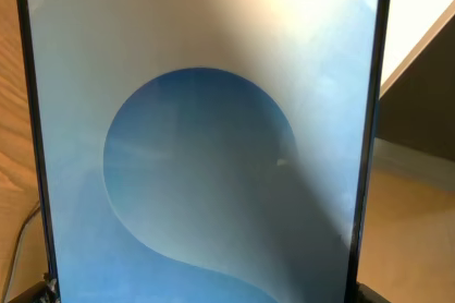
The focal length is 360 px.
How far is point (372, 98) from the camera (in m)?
0.08
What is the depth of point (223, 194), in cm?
8.3
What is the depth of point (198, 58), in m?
0.08
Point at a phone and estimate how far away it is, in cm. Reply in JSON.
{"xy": [205, 80], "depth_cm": 7.7}
